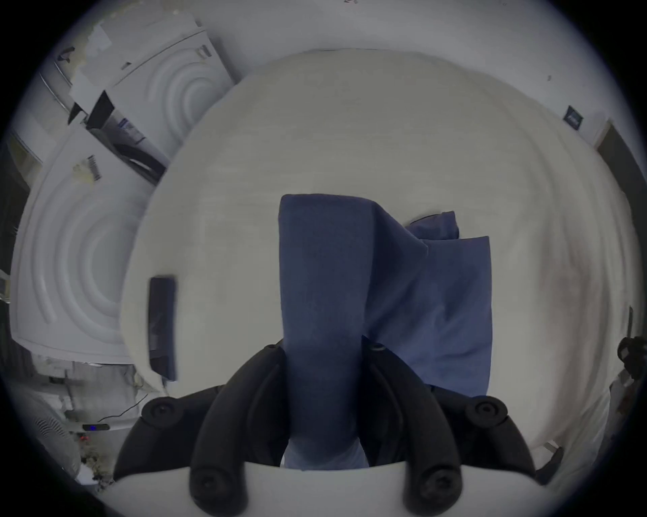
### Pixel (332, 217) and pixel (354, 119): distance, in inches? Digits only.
10.0

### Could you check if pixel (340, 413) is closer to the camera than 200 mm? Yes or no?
Yes.

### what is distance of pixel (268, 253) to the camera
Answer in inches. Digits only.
8.0

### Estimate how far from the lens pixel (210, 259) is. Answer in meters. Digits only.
0.219

